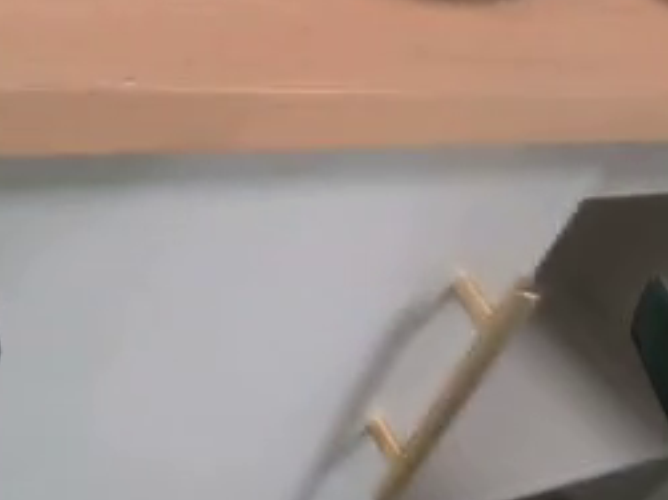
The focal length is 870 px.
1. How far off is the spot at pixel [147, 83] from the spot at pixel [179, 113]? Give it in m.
0.011m
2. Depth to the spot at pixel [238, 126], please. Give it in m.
0.215m
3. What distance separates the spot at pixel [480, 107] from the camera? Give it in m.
0.253m
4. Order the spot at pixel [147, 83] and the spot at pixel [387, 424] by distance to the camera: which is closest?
the spot at pixel [147, 83]
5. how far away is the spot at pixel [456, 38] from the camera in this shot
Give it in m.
0.268m
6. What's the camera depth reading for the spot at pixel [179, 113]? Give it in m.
0.203m
